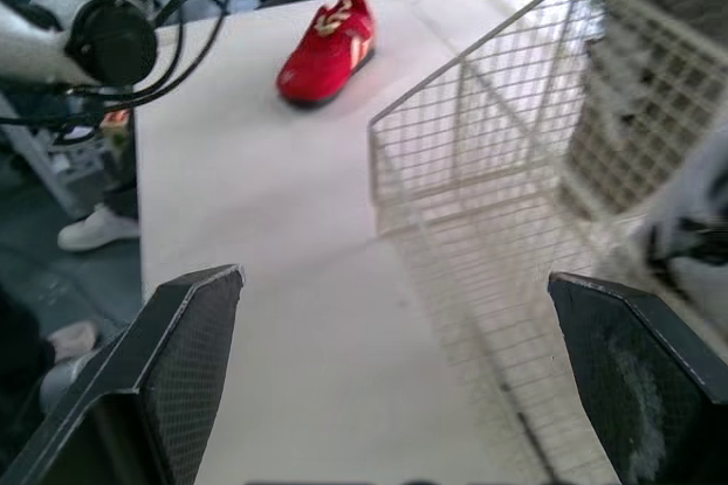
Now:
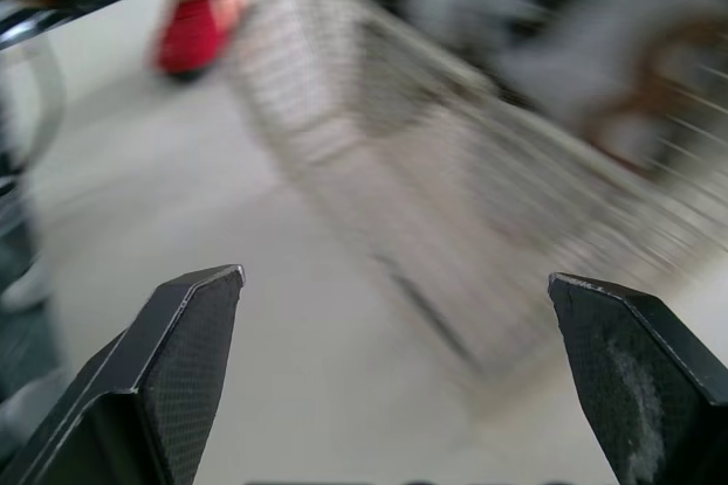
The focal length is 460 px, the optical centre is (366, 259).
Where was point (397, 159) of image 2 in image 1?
[492, 242]
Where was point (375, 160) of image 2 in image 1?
[470, 238]
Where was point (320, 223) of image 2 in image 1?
[408, 288]
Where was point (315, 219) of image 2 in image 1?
[404, 282]
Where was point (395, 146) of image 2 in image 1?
[492, 229]
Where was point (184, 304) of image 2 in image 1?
on the gripper
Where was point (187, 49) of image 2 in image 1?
[314, 84]
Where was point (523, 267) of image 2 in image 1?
hidden
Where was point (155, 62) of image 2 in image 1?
[276, 86]
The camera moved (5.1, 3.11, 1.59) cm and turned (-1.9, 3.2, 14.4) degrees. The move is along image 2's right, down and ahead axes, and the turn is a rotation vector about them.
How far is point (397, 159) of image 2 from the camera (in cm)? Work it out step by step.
Match in image 1: (492, 242)
Lens distortion: small
Corrected for the turn = (492, 242) rotated by (1.9, -3.2, -14.4) degrees = (455, 200)
Parallax in x = 455 − 397 = 58 px
Pixels from centre = 455 − 366 = 89 px
Depth = (focal length × move right − pixels from centre × move ahead) ÷ parallax = (460 × 5.1 − 89 × 1.59) ÷ 58 = (2346 − 141.51) ÷ 58 = 2204.49 ÷ 58 = 38.0 cm
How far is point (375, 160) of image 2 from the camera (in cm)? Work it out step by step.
Match in image 1: (470, 238)
Lens distortion: small
Corrected for the turn = (470, 238) rotated by (1.9, -3.2, -14.4) degrees = (434, 201)
Parallax in x = 434 − 375 = 59 px
Pixels from centre = 434 − 366 = 68 px
Depth = (focal length × move right − pixels from centre × move ahead) ÷ parallax = (460 × 5.1 − 68 × 1.59) ÷ 59 = (2346 − 108.12) ÷ 59 = 2237.88 ÷ 59 = 37.9 cm
